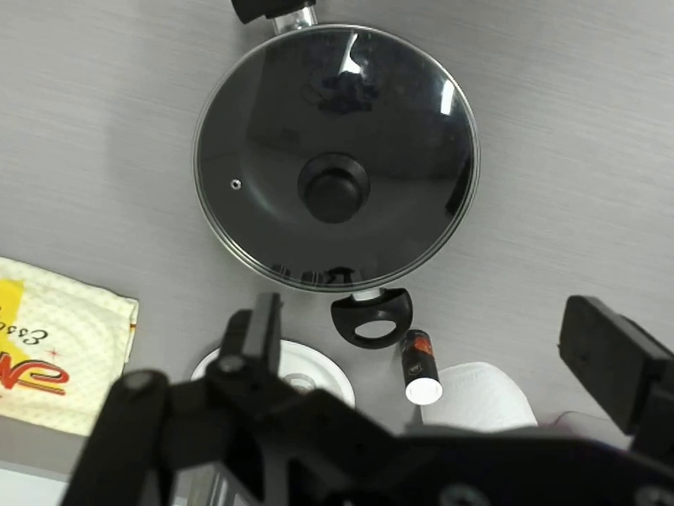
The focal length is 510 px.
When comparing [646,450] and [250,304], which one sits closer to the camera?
[646,450]

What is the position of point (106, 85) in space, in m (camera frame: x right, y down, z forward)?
(-0.238, -0.173, 0.526)

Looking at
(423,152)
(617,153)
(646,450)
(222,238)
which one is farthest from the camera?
(617,153)

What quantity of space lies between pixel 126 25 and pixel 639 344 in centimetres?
52.2

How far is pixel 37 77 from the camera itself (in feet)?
1.72

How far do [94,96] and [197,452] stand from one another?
518mm

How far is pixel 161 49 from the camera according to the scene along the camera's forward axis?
50.7 centimetres

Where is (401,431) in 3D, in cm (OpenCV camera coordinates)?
(9.4, 25.8, 74.8)

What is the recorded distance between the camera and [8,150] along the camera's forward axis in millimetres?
565

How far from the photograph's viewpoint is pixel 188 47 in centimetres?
50.5

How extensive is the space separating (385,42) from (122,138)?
31.5 centimetres

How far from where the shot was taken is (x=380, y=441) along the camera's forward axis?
0.09 meters

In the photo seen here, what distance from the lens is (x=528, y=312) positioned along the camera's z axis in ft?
2.14

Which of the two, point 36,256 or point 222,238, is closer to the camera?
point 222,238

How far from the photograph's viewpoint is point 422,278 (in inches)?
24.95

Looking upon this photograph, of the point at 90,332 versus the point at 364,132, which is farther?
the point at 90,332

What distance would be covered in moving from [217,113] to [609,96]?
0.38 meters

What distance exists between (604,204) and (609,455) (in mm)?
552

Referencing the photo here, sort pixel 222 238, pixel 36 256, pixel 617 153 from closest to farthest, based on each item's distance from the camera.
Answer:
pixel 222 238, pixel 617 153, pixel 36 256

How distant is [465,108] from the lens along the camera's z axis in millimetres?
410

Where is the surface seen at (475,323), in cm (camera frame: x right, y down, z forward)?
(17.7, 9.1, 66.5)

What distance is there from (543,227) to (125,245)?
1.620 ft

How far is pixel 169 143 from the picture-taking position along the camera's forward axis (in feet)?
1.82
